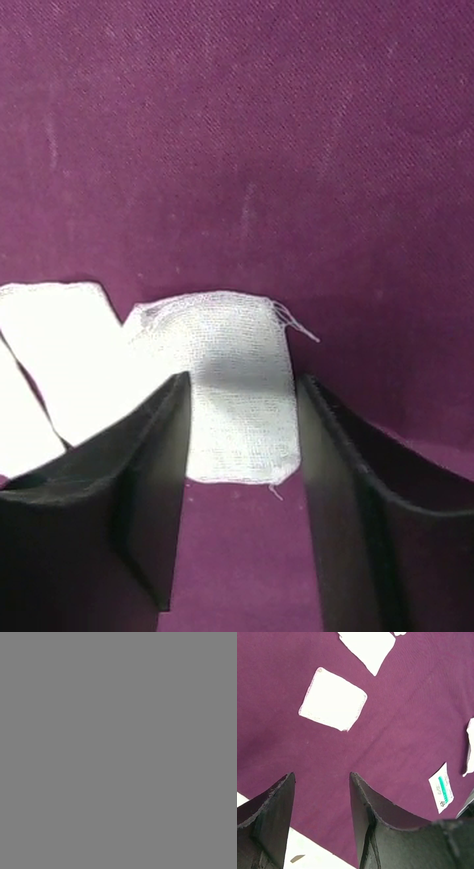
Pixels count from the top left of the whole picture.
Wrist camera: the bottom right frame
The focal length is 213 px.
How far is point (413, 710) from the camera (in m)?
0.295
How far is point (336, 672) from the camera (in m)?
0.218
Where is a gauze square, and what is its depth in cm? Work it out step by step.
Pixel: (333, 699)
Edges: (323, 724), (344, 679)
Size in the image = √((344 − 323)² + (724 − 679)²) = 50 px
Physical size ≈ 5.3 cm
Depth = focal length × physical size / size in the image = 213 × 5.3 / 50 = 22.6 cm
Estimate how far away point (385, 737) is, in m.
0.278
